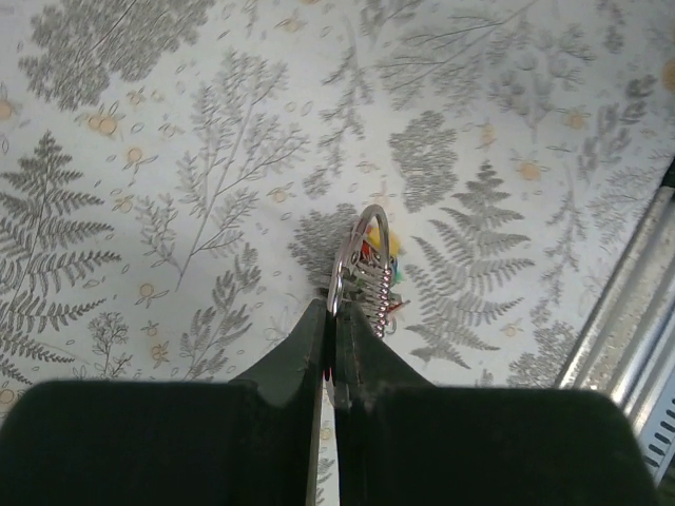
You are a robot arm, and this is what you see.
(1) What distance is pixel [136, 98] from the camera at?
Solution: 263 mm
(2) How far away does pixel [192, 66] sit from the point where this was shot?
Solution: 269 mm
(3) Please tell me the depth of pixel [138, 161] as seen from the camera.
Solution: 265 mm
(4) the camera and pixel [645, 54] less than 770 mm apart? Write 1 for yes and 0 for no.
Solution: 1
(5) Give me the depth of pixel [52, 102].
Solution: 254 mm
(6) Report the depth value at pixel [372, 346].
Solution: 98 mm
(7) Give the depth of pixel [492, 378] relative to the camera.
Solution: 315 mm
